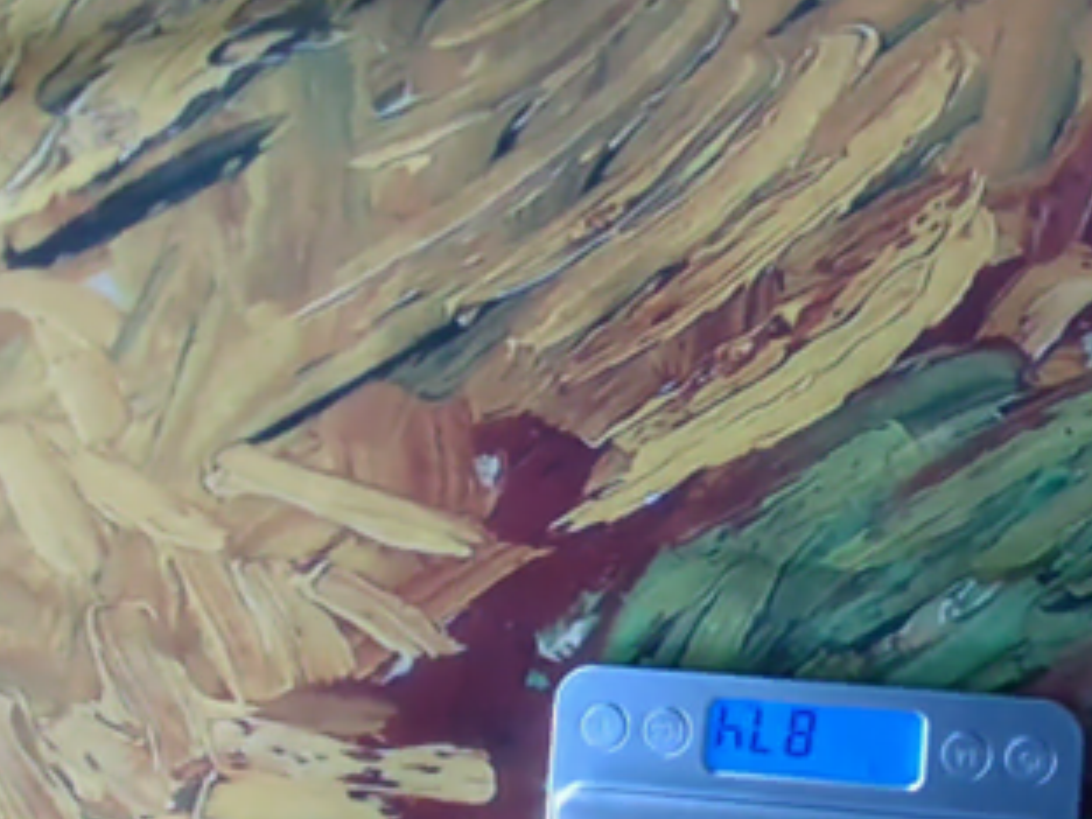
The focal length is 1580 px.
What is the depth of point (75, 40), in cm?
31.3
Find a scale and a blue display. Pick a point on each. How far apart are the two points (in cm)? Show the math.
Scale: at (757, 799), depth ≈ 30.1 cm
Blue display: at (799, 743), depth ≈ 30.1 cm
Offset in the image plane ≈ 1.3 cm
Depth offset = 30.1 - 30.1 = 0.0 cm
Straight-line distance = √(offset in the image plane² + depth offset²) = √(1.3² + 0.0²) = 1.3 cm
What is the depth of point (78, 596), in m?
0.320
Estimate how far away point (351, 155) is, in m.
0.315
